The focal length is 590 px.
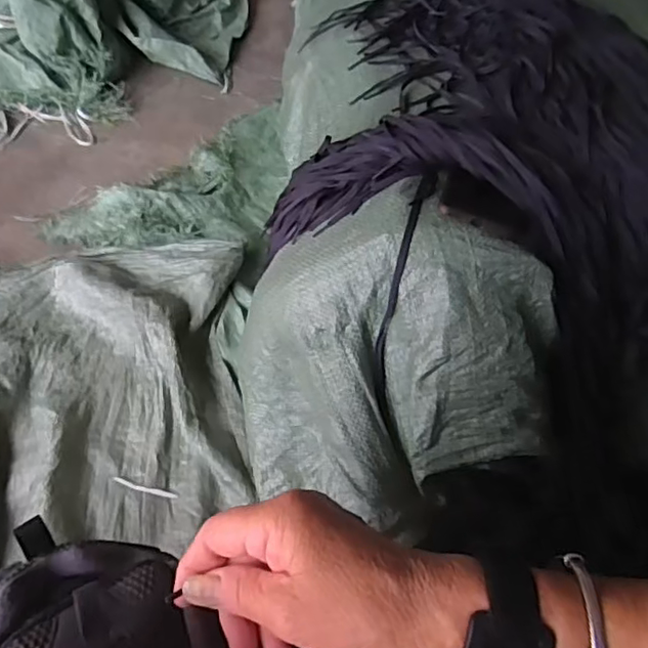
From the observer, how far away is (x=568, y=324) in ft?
2.035

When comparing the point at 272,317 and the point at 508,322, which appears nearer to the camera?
the point at 508,322

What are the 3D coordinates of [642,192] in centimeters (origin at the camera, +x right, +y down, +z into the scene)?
(35.1, -14.5, 63.3)

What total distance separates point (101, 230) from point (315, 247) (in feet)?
1.750

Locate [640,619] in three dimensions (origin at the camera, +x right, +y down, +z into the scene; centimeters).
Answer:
(13.5, 12.6, 25.1)

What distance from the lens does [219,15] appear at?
1.387 metres

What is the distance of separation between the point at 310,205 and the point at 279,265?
0.257ft

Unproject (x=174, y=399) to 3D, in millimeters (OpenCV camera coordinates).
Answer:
(-211, 107, 853)

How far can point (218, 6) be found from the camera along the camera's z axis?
1.398 metres

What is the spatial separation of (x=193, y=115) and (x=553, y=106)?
78.1 cm

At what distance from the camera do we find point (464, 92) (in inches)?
29.15

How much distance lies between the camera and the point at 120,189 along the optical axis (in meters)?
1.034

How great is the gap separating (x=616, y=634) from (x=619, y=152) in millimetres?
550

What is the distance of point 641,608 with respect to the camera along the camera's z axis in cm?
25.4

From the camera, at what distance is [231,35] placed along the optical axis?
135.3 centimetres

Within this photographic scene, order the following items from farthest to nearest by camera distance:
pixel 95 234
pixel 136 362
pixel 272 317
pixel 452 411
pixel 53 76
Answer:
pixel 53 76 → pixel 95 234 → pixel 136 362 → pixel 272 317 → pixel 452 411

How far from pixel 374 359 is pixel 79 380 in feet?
1.619

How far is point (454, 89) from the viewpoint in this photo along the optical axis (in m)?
0.747

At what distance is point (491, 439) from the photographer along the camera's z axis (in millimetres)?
579

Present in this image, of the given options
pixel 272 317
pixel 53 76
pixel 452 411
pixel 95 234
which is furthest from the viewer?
pixel 53 76

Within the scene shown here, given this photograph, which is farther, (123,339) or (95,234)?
(95,234)

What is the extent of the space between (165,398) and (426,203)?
48.2 cm

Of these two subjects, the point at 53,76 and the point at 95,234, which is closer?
the point at 95,234
